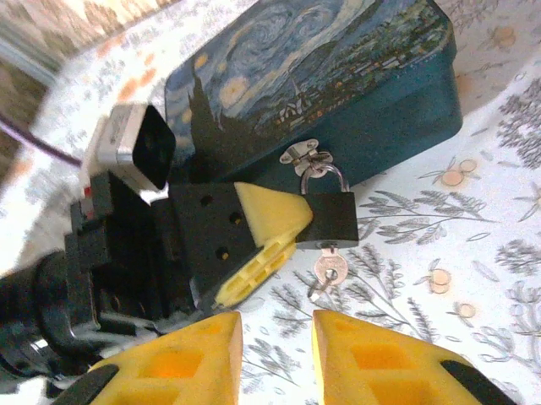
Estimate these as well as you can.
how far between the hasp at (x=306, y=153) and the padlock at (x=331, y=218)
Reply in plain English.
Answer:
The hasp at (x=306, y=153) and the padlock at (x=331, y=218) are 4.0 centimetres apart.
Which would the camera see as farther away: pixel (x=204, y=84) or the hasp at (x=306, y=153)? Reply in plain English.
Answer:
Comparing the hasp at (x=306, y=153) and pixel (x=204, y=84), the more distant object is pixel (x=204, y=84).
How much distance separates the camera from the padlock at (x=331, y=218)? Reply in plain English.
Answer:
The camera is separated from the padlock at (x=331, y=218) by 16.3 centimetres.
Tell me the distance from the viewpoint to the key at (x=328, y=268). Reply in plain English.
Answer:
As far as I can tell, the key at (x=328, y=268) is 16.1 centimetres from the camera.
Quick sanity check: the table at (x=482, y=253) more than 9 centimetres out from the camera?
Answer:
yes
